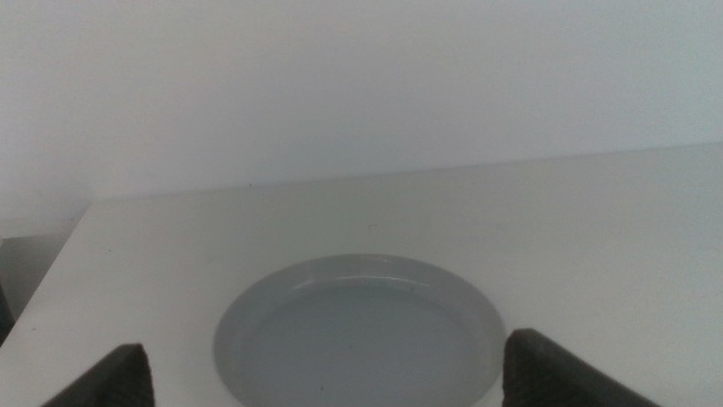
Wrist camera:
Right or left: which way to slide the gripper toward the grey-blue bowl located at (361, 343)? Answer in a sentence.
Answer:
To grasp the grey-blue bowl located at (361, 343), the jaws have to slide right.
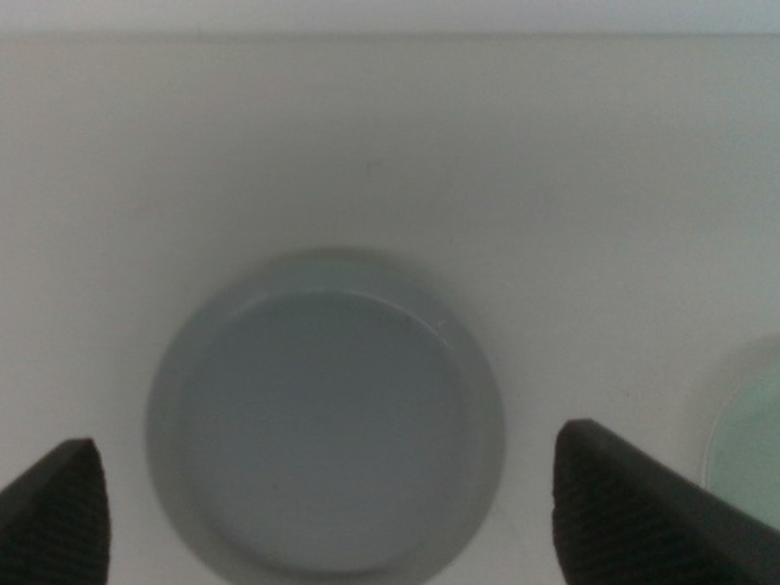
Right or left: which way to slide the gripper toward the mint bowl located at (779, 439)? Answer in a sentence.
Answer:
To grasp the mint bowl located at (779, 439), the jaws have to slide right.
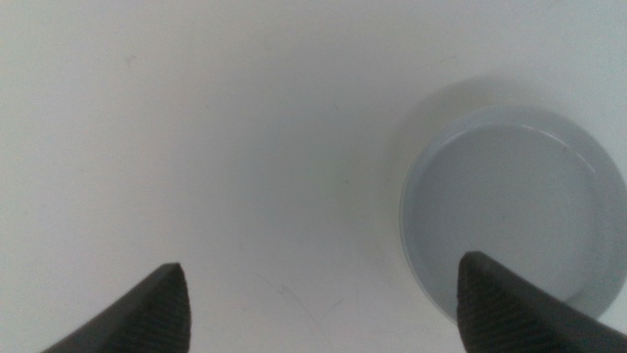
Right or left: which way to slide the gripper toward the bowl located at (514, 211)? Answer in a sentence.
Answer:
To grasp the bowl located at (514, 211), the jaws have to slide right.
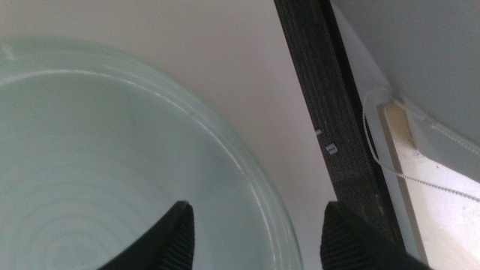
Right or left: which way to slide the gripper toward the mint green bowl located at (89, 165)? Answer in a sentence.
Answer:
To grasp the mint green bowl located at (89, 165), the jaws have to slide left.
